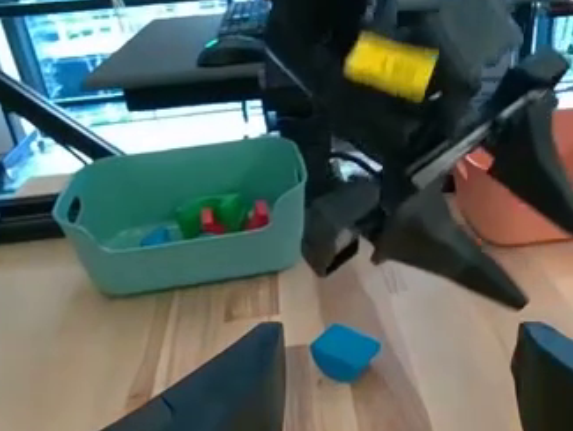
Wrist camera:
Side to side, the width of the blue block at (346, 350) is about 39 millimeters.
